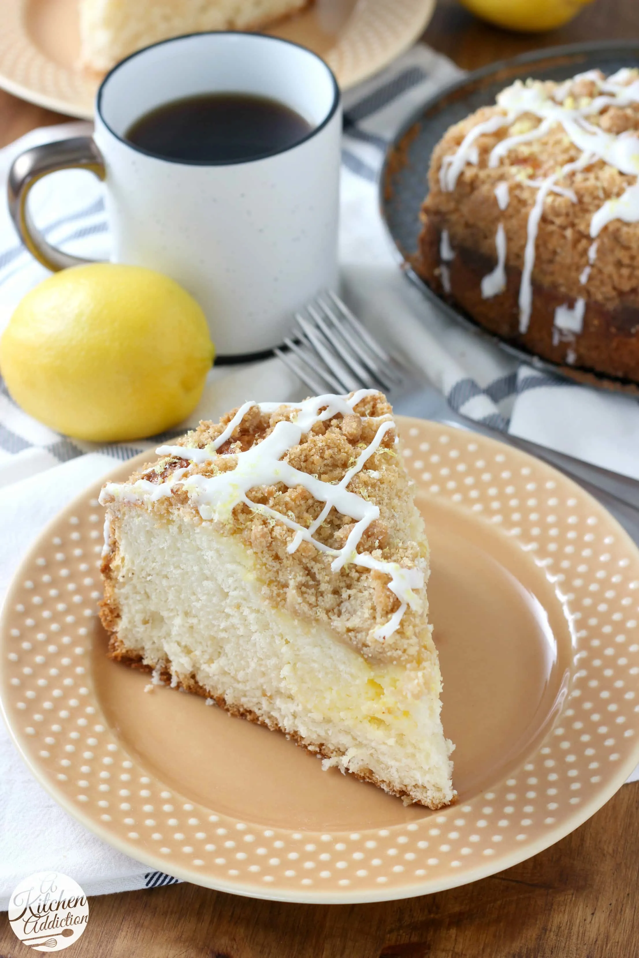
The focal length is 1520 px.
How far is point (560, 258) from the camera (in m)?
0.55
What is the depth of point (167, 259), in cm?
55.7
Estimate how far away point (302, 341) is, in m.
0.57
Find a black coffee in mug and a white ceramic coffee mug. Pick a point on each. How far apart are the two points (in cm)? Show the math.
Black coffee in mug: pixel (218, 127), depth ≈ 57.4 cm
White ceramic coffee mug: pixel (222, 202), depth ≈ 53.5 cm
Difference across the image ≈ 3.5 cm
Depth difference = 57.4 - 53.5 = 3.9 cm
Distance = √(difference across the image² + depth difference²) = √(3.5² + 3.9²) = 5.2 cm
